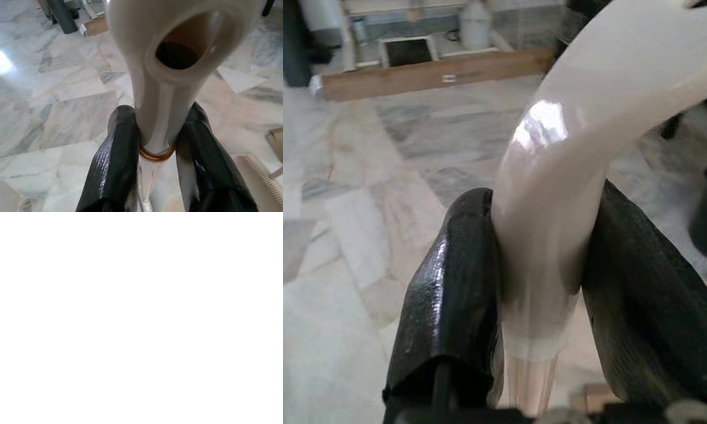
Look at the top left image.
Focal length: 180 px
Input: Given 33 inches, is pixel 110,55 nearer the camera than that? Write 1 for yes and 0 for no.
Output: 0
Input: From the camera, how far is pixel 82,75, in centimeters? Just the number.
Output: 114.1
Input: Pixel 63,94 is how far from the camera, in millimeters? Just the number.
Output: 1071
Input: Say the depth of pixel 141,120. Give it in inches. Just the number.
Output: 2.9
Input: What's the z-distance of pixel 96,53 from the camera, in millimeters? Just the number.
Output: 1251
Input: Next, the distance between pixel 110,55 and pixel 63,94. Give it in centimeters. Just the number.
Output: 40.0
